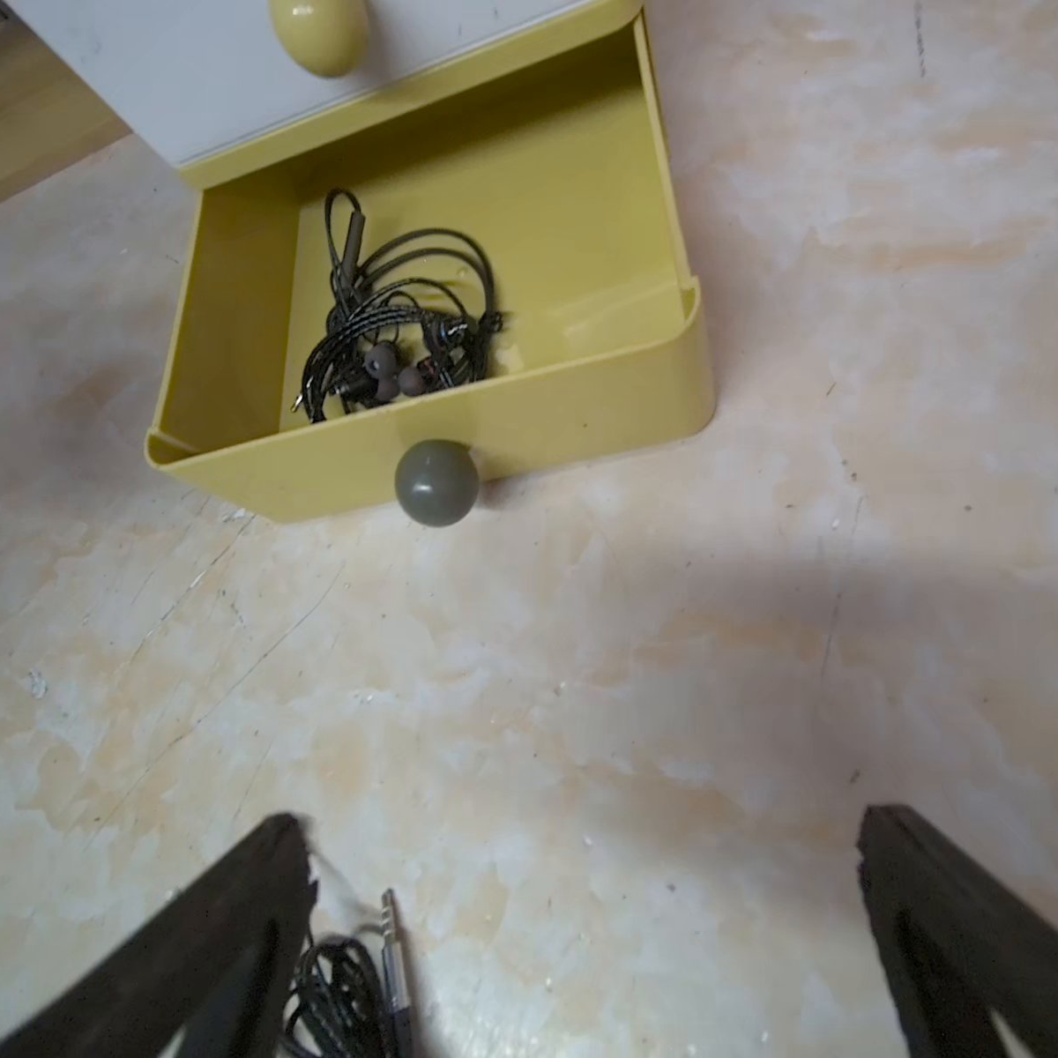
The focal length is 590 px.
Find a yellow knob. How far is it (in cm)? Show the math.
Position in the image: (324, 56)
Edge pixels: (279, 38), (368, 38)
Size in pixels = 368 − 279 = 89 px
Physical size ≈ 2.7 cm
Distance from the camera = focal length × physical size / size in pixels = 590 × 2.7 / 89 = 17.9 cm
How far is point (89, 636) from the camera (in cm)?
27.5
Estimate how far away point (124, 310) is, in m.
0.353
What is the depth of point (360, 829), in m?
0.209
